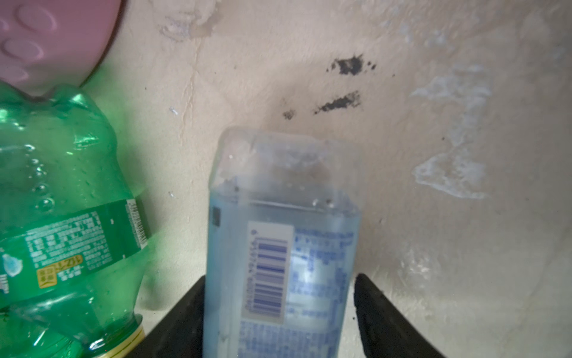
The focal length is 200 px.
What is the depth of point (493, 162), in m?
0.10
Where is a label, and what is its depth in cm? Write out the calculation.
Position in the image: (58, 250)
Edge pixels: (54, 218), (76, 279)
Apparent size = √((76 - 54)² + (279 - 218)²) = 65 px
True size ≈ 3.0 cm
Depth = focal length · true size / apparent size = 200 · 3.0 / 65 = 9.2 cm
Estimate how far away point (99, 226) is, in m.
0.11
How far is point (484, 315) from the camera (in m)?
0.10
